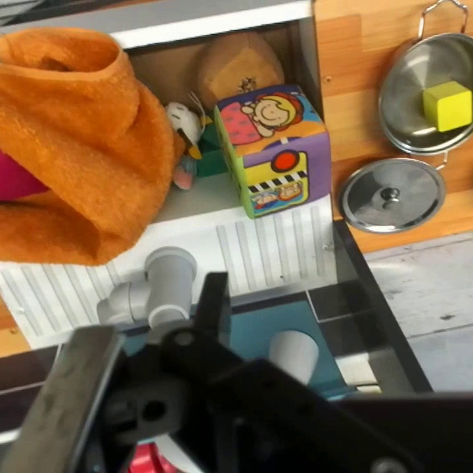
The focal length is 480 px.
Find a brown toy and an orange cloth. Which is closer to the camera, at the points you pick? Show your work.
Brown toy: at (238, 69), depth ~ 41.8 cm
Orange cloth: at (55, 131), depth ~ 37.8 cm
Compare the depths: 37.8 < 41.8
Closer to the camera: orange cloth
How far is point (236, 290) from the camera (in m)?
0.497
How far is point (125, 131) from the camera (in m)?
0.413
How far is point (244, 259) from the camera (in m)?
0.477
